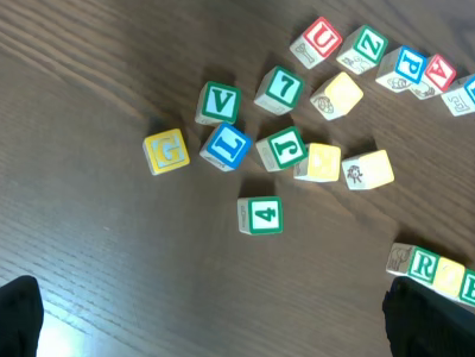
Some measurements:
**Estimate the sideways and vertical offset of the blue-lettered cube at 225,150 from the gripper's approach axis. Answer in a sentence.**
To center the blue-lettered cube at 225,150 on the tool axis, the gripper moves 1.2 centimeters to the right and 6.1 centimeters down.

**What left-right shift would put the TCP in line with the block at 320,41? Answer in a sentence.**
The side-to-side move that centers the gripper on the block at 320,41 is 10.0 centimeters to the right.

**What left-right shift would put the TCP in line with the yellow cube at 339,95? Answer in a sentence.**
The side-to-side move that centers the gripper on the yellow cube at 339,95 is 11.7 centimeters to the right.

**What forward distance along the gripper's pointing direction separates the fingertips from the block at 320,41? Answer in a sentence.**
Measured along the approach axis, the fingertips are short of the block at 320,41 by 29.4 centimeters.

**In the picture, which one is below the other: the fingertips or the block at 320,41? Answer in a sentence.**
In the picture, the fingertips are below the block at 320,41.

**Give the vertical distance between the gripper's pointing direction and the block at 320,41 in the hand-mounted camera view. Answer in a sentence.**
Measured in the wrist cam image, the block at 320,41's vertical distance from the end effector's aim line is 1.7 centimeters up.

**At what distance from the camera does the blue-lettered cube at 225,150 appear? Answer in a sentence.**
The range from the camera to the blue-lettered cube at 225,150 is 32.2 centimeters.

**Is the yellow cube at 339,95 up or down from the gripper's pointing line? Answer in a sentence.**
In the end effector's frame, the vertical direction toward the yellow cube at 339,95 is down.

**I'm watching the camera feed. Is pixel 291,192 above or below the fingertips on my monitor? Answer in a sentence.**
In the image, pixel 291,192 is above the fingertips.

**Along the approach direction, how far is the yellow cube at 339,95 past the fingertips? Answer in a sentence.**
The remaining forward travel before the fingers are even with the yellow cube at 339,95 is 27.1 centimeters.

